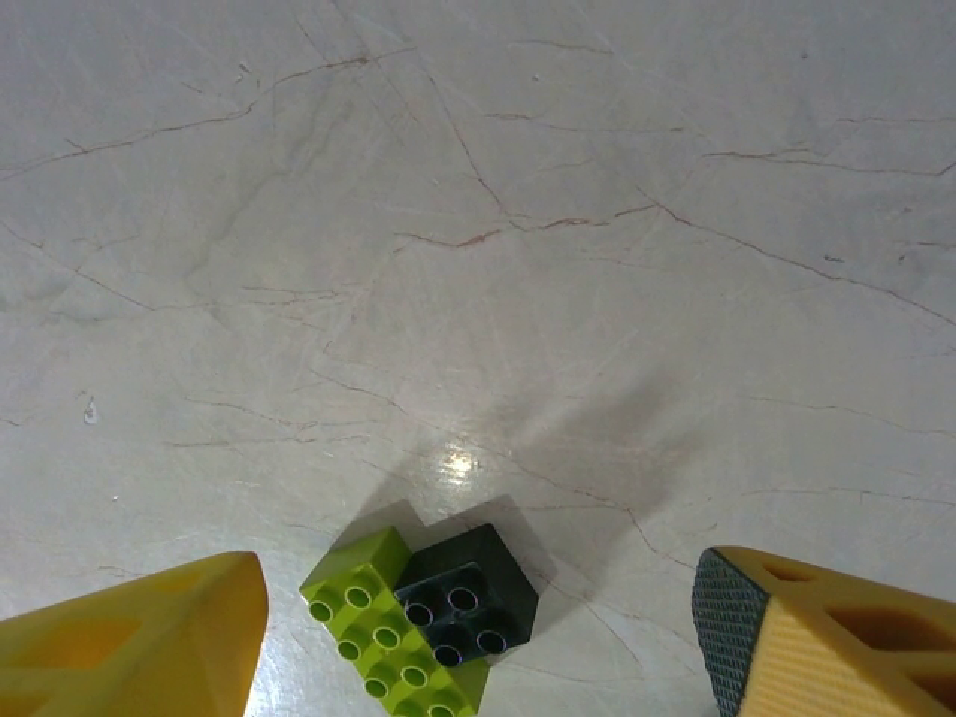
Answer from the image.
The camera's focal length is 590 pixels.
Q1. Determine the physical width of the black cube. Tell me briefly.
A1. The real-world width of the black cube is close to 3.6 centimeters.

Q2. Depth reading at the green brick? Tell me briefly.
A2. From the viewpoint of this photo, the green brick is 17.8 centimeters away.

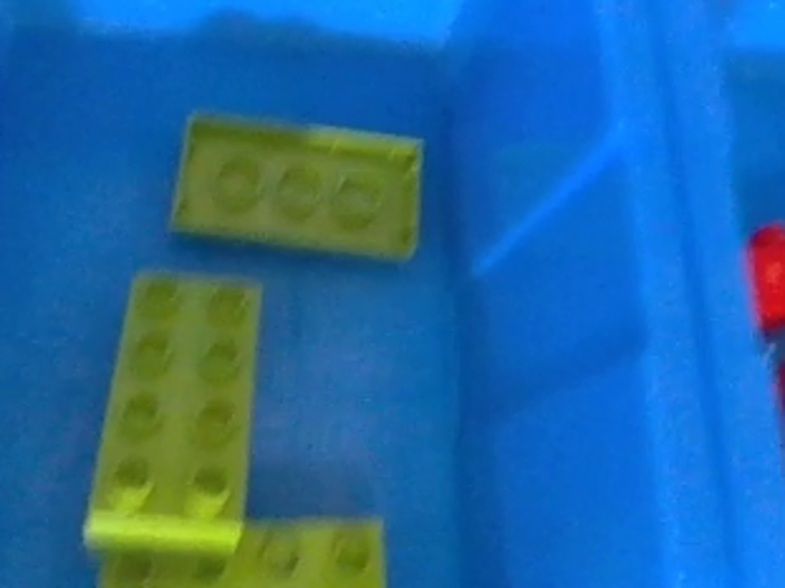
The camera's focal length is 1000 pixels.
Q3. Determine the physical width of the lime-green lego seen at (278, 185). Tell me briefly.
A3. The real-world width of the lime-green lego seen at (278, 185) is close to 3.3 centimeters.

Q4. Depth reading at the lime-green lego seen at (278, 185)? Tell me briefly.
A4. From the viewpoint of this photo, the lime-green lego seen at (278, 185) is 26.7 centimeters away.

